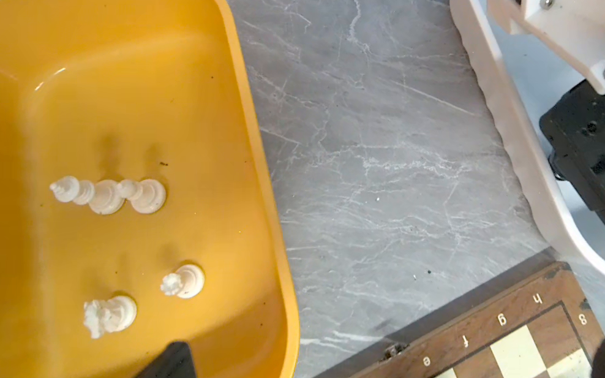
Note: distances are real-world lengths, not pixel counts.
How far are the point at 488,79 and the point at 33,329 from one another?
0.30 meters

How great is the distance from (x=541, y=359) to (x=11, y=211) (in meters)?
0.33

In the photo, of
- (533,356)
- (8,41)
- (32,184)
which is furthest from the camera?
(32,184)

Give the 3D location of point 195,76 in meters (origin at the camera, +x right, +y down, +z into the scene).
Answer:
(-0.071, -0.074, 0.302)

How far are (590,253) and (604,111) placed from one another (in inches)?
3.00

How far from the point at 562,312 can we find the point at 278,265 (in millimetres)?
174

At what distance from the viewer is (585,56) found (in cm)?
15.3

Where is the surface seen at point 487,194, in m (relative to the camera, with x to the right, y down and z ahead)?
(0.127, 0.004, 0.267)

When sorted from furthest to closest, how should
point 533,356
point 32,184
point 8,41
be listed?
point 32,184, point 8,41, point 533,356

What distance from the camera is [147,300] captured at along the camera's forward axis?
0.29 m

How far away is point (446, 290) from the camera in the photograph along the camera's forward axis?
263 millimetres

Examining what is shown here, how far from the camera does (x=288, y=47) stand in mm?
301

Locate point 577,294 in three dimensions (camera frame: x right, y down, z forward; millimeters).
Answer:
(170, 63, 236)

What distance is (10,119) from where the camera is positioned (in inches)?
11.93

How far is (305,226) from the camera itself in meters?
0.28

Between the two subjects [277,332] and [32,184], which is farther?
[32,184]

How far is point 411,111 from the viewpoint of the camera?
0.28 meters

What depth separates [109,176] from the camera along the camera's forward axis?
30.0 centimetres

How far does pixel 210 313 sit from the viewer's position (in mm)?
280

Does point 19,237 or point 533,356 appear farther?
point 19,237

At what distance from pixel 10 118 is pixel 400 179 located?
24.8 centimetres

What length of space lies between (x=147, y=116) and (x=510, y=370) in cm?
27.4
